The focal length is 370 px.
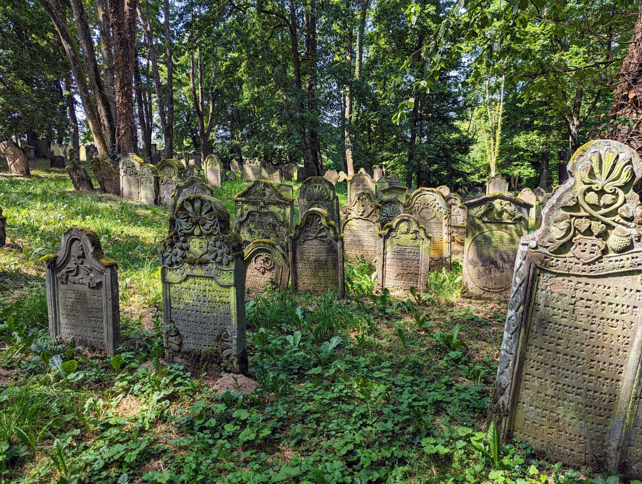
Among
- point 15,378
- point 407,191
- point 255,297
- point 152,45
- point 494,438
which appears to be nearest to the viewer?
point 494,438

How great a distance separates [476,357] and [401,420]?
1561mm

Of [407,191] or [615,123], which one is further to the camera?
[407,191]

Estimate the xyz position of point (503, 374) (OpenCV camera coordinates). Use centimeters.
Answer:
(143, 104, 287)

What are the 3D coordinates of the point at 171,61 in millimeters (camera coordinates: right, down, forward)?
(-6996, -8415, 17188)

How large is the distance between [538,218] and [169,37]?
16.9 meters

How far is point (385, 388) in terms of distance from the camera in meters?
3.37

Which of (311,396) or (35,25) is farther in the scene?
(35,25)

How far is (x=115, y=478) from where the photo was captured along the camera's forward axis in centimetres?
242

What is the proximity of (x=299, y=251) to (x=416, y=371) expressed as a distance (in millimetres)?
2908

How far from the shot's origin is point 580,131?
2056cm

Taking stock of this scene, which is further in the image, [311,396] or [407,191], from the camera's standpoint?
[407,191]

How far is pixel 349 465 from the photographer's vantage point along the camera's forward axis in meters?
2.65

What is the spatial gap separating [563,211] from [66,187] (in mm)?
13450

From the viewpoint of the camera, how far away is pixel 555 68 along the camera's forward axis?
4.62 meters

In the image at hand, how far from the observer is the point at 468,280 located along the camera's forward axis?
6.12 m

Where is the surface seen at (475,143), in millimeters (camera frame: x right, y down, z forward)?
(8636, -5521, 20562)

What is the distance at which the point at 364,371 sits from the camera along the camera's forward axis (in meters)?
3.79

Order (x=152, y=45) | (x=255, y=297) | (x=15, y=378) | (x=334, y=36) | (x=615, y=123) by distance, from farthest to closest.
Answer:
(x=334, y=36) → (x=152, y=45) → (x=255, y=297) → (x=615, y=123) → (x=15, y=378)

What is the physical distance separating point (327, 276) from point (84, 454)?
13.2 ft

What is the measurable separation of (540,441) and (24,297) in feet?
19.8

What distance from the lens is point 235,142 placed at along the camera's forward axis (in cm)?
2558

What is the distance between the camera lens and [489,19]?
3.42 meters
